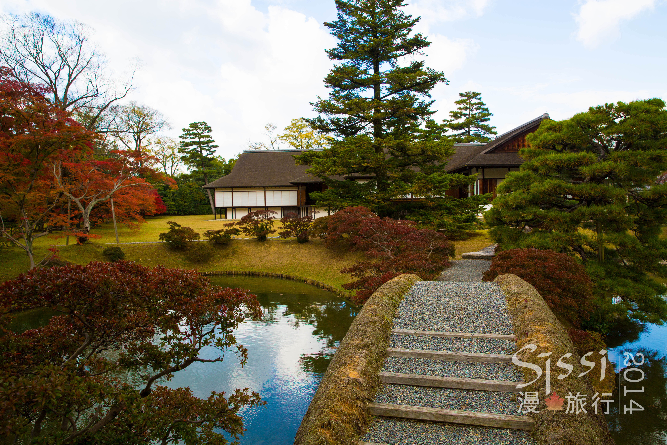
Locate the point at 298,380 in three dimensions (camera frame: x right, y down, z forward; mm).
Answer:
(-553, 2487, 5992)

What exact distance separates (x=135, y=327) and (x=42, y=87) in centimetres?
1397

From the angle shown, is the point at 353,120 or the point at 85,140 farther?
the point at 353,120

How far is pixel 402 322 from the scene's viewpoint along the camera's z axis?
4.79 metres

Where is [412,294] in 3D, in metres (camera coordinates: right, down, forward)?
(1.22, 1.11, 5.84)

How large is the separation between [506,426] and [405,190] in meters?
12.0

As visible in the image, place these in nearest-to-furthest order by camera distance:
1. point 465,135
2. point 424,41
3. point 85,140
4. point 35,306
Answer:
point 35,306, point 85,140, point 424,41, point 465,135

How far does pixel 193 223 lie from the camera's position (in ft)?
79.5

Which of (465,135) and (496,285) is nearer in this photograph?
(496,285)

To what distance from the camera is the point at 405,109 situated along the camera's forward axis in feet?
48.2

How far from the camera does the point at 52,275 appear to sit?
9.16ft

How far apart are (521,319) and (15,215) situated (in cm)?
1429

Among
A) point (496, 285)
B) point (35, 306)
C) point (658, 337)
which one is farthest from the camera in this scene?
point (658, 337)

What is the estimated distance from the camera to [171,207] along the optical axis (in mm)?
31641

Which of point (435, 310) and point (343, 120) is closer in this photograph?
point (435, 310)

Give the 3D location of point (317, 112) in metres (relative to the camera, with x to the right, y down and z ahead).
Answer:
(-0.65, -4.41, 15.16)

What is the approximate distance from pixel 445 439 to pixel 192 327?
226 centimetres

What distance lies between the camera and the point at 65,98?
17.9m

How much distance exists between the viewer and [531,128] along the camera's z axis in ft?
56.1

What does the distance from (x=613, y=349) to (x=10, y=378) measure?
8584 mm

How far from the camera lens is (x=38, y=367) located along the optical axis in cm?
253

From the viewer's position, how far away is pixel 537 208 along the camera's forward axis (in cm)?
767

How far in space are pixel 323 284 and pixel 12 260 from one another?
1015 cm
